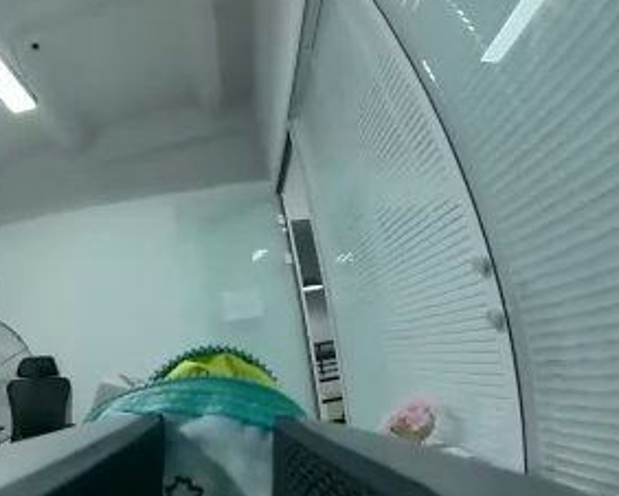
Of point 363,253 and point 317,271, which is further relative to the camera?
point 317,271

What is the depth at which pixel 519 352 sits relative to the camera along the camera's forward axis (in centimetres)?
52.8

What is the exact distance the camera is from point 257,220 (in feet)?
8.505

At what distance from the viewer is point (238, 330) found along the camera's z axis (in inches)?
89.07

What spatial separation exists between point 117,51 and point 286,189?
69.18 inches

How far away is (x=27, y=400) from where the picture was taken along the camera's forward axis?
5.498 feet

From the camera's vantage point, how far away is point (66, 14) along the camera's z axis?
159.4 centimetres

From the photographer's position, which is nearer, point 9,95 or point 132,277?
point 9,95

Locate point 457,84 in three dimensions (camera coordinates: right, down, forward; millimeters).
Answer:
(290, -303, 601)

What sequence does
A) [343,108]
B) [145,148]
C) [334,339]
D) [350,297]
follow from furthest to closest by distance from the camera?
1. [145,148]
2. [334,339]
3. [350,297]
4. [343,108]

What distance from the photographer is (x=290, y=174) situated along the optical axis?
241.9cm

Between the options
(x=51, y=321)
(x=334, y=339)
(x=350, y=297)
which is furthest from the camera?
(x=51, y=321)

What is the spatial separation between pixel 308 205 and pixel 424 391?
1158 mm

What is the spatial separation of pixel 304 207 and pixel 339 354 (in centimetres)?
139.2

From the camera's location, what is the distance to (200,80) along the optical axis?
2.525 metres

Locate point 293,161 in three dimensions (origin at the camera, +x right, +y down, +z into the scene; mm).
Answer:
(-100, -592, 2250)

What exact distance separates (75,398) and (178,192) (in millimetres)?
1880

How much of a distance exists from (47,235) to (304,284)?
7.417 ft

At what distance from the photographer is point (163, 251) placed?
2.388m

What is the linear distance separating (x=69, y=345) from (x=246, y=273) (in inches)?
60.33

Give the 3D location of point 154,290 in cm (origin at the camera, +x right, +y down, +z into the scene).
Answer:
(-114.7, 32.5, 227.8)

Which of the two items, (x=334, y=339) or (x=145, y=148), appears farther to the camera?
(x=145, y=148)

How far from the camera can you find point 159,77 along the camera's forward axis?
247.6 centimetres
